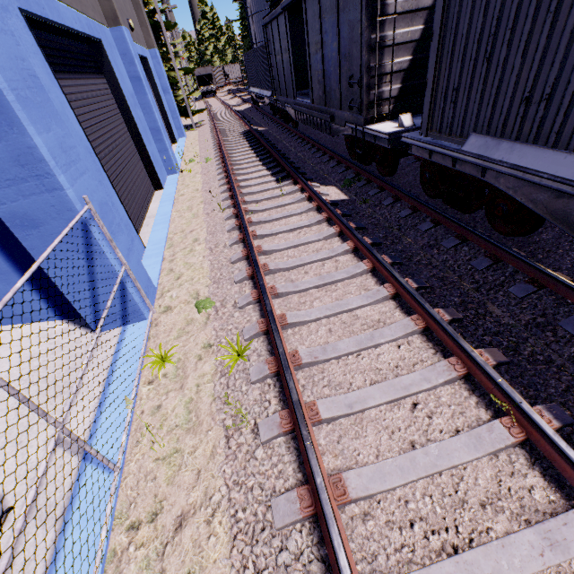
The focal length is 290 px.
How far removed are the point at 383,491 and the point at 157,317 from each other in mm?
4407

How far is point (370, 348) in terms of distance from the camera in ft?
12.8

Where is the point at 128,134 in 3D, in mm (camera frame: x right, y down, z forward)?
(-5490, -5303, 9953)

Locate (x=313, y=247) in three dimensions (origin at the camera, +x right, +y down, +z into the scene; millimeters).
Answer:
(569, -859, 6176)

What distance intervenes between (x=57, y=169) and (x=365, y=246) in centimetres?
474

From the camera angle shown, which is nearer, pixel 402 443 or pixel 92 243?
pixel 402 443

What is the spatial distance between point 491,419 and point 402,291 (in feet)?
6.47

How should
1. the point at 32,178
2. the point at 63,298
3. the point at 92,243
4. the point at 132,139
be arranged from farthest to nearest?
the point at 132,139
the point at 63,298
the point at 92,243
the point at 32,178

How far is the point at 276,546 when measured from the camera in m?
2.48

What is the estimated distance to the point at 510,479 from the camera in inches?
101

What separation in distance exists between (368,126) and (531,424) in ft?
24.3

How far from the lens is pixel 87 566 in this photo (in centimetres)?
258

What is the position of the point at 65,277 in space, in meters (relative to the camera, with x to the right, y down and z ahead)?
(-3.39, -0.14, 4.38)

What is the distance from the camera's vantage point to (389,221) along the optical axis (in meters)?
6.68

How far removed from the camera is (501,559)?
2.16 m

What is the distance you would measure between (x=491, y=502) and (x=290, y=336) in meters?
2.72

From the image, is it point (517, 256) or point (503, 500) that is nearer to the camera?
point (503, 500)

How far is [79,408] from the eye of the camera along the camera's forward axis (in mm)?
3916

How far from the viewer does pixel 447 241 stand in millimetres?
5539

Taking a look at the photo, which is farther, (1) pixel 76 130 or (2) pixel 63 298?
(1) pixel 76 130

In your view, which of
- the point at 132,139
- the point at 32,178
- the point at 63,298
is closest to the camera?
the point at 32,178

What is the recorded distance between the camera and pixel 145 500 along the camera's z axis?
2.97 meters

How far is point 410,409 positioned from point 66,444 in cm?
414
